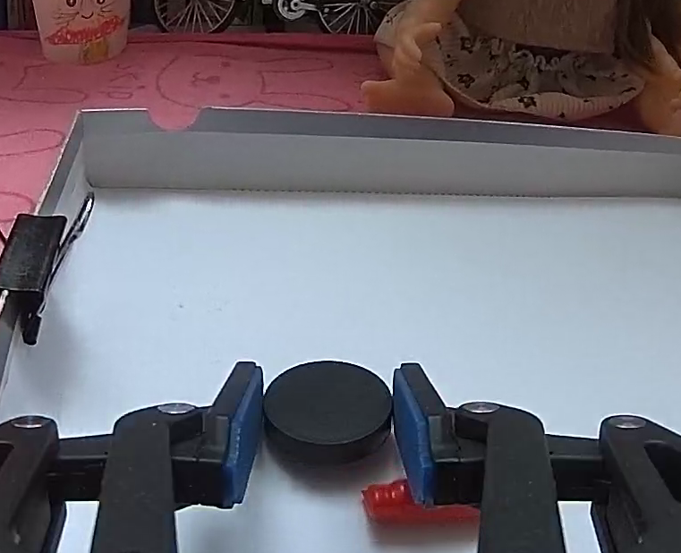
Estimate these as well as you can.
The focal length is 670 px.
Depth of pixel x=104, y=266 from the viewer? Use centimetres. 21
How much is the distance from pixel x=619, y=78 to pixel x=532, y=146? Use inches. 5
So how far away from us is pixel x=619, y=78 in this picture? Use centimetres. 35
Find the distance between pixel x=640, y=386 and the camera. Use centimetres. 20
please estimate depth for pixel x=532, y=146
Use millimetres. 277
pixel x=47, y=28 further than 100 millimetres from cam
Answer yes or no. Yes.
